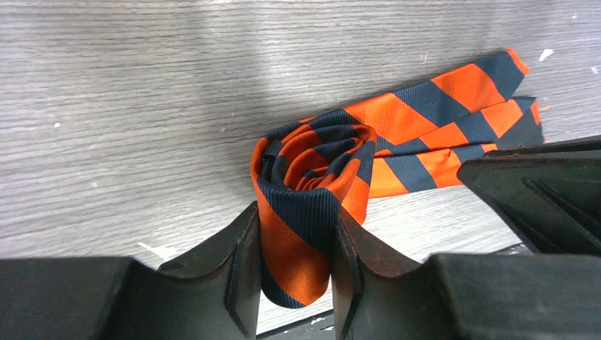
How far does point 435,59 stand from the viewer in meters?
0.18

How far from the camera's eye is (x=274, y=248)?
11.9 cm

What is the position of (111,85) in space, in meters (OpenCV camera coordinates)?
(-0.079, -0.036, 0.127)

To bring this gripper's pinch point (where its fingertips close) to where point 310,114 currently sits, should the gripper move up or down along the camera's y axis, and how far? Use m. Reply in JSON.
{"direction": "up", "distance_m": 0.049}

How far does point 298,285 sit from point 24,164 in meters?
0.13

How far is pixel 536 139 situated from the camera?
0.765 feet

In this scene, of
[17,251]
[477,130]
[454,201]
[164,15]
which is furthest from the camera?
[454,201]

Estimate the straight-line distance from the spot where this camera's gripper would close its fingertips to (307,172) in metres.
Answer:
0.02

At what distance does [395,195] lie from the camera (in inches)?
8.18

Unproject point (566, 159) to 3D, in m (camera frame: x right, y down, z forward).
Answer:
(0.119, -0.006, 0.136)

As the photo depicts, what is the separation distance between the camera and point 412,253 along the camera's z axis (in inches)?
10.19

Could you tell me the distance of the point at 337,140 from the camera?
0.16 metres

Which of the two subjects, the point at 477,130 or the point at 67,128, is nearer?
the point at 67,128

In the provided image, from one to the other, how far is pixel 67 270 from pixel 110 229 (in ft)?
0.46

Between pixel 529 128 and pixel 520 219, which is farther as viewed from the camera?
pixel 529 128

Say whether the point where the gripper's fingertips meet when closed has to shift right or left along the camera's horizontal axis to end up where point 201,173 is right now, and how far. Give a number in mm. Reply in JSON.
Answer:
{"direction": "left", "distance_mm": 49}

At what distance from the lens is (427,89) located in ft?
0.59

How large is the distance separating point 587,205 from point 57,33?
22.9 centimetres

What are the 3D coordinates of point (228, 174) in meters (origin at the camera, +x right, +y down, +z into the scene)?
(-0.038, 0.001, 0.164)

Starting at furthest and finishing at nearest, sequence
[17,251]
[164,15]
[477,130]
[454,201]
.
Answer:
1. [454,201]
2. [477,130]
3. [17,251]
4. [164,15]

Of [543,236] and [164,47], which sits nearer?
[164,47]

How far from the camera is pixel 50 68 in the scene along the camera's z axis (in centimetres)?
11.7

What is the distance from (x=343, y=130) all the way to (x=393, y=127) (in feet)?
0.12

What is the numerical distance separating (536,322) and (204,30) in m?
0.14

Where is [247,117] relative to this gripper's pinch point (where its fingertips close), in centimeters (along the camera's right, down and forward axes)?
(-2.4, -4.5, 0.4)

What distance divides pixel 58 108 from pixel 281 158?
94 millimetres

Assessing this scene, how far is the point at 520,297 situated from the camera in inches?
1.24
